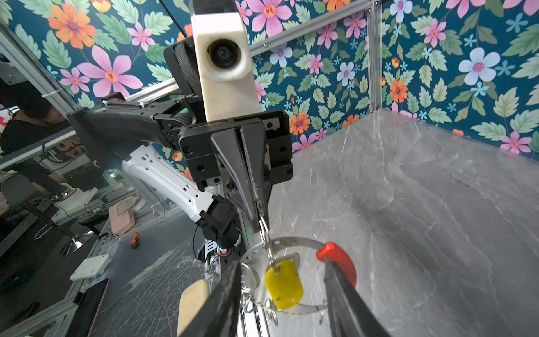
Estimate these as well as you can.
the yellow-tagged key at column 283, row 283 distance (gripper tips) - 2.5 centimeters.
